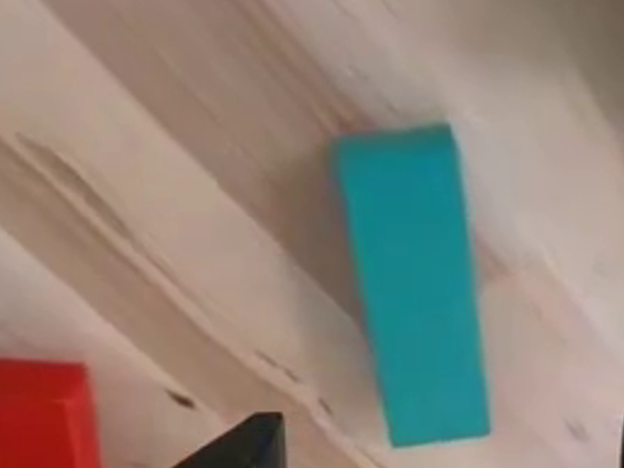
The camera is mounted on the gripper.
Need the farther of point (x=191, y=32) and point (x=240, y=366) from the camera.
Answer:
Point (x=240, y=366).
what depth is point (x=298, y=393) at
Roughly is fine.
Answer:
8 inches.
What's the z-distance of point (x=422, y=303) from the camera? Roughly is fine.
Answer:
6 inches.
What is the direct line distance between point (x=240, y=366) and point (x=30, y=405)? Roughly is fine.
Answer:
2 inches.
